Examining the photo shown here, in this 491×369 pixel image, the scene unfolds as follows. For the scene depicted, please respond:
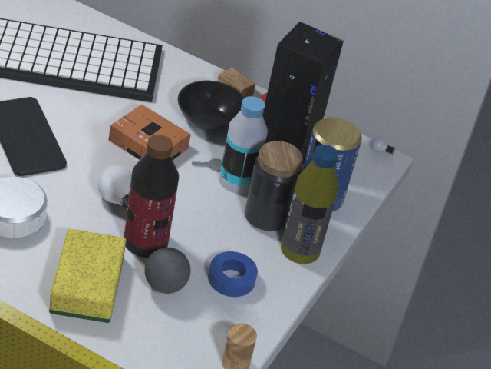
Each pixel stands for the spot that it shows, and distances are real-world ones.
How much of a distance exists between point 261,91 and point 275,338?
48.5cm

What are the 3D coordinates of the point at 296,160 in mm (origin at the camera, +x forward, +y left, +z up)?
(1550, -65, 31)

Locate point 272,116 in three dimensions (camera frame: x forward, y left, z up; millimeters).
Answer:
(1669, -38, 94)

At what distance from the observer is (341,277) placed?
2.498 meters

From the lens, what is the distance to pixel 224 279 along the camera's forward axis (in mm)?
1507

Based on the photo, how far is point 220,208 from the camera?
5.343 feet

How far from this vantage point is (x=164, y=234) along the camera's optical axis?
60.06 inches

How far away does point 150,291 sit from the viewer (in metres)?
1.499

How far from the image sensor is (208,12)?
2.287 metres

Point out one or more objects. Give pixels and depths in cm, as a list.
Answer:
- key (211, 164): 168.6 cm

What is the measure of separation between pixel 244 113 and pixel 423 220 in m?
0.818

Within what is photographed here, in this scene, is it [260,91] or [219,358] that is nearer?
[219,358]

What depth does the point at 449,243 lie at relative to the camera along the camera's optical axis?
289.7 cm

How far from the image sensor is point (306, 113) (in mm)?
1637

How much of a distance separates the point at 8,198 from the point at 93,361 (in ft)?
1.136

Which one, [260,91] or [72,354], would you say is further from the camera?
[260,91]

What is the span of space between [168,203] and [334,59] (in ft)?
1.048
